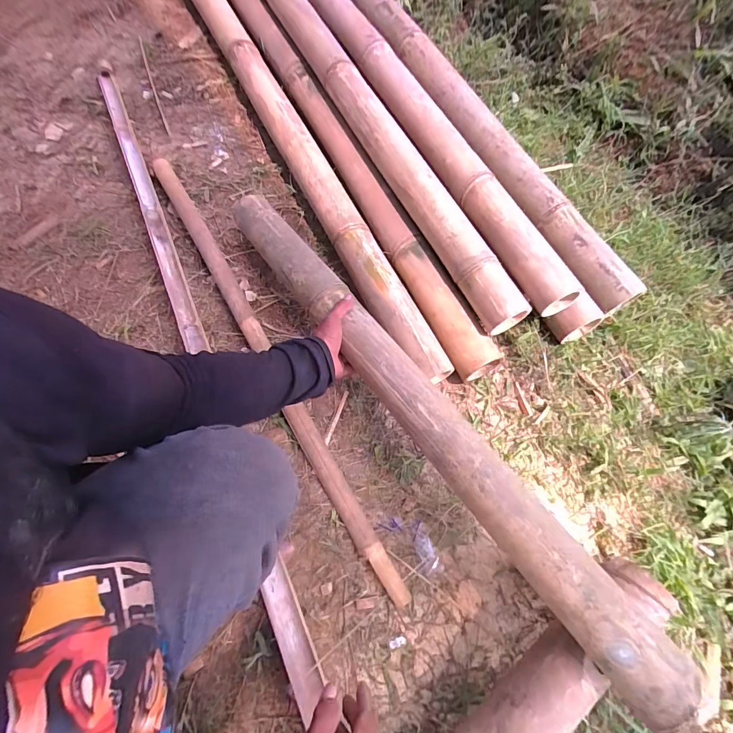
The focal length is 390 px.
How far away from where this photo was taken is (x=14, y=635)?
17.5cm

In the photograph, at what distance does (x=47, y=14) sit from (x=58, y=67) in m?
0.295

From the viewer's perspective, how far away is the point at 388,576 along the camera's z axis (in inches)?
24.07

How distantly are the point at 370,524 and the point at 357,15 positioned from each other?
47.45 inches

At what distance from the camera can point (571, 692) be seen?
0.459 meters

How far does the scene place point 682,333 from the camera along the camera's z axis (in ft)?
2.735

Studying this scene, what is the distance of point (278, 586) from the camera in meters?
0.592

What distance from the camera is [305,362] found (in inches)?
21.94

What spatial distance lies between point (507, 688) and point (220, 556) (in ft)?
1.422

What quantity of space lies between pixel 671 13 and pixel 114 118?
146.8 cm

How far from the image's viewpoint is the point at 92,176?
0.941 meters

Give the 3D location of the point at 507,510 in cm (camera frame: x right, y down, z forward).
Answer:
(17.6, 18.0, 49.3)

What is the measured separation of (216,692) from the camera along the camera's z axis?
55.6cm

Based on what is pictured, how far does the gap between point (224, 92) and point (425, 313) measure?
0.881 m

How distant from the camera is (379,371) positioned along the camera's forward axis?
60.9 cm

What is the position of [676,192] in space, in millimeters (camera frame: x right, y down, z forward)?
(778, -437, 995)

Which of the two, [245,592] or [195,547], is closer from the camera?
[195,547]

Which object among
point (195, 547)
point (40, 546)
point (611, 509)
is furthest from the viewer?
point (611, 509)

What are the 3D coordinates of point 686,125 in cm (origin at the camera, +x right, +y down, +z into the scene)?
(77.9, -58.7, 96.2)

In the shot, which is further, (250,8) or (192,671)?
(250,8)

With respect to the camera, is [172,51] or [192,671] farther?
[172,51]

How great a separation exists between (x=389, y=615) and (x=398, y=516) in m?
0.145

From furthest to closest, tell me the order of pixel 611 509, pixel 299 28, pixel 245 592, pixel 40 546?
pixel 299 28 → pixel 611 509 → pixel 245 592 → pixel 40 546
